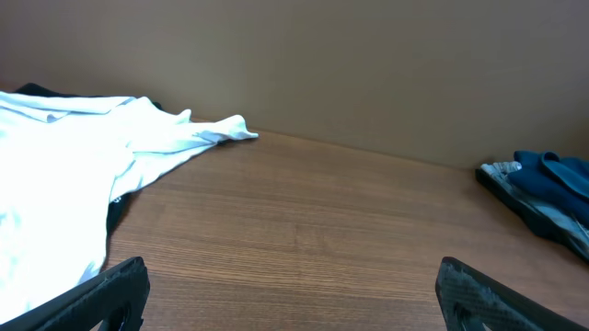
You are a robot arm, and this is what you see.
Prompt: Quick one: depth of the brown wall at (369, 74)?
1) 28.6 cm
2) 40.4 cm
3) 80.4 cm
4) 57.0 cm
Response: 4)

Prompt: Quick one: depth of the surface at (152, 17)?
1) 49.1 cm
2) 23.9 cm
Response: 1)

Prompt: Quick one: depth of the T-shirt at (55, 175)?
1) 21.8 cm
2) 33.7 cm
Response: 2)

Prompt: Quick one: depth of the surface at (235, 315)?
1) 26.3 cm
2) 15.8 cm
3) 73.1 cm
4) 43.9 cm
Response: 1)

Prompt: Quick one: depth of the surface at (249, 285)?
1) 29.4 cm
2) 56.5 cm
Response: 1)

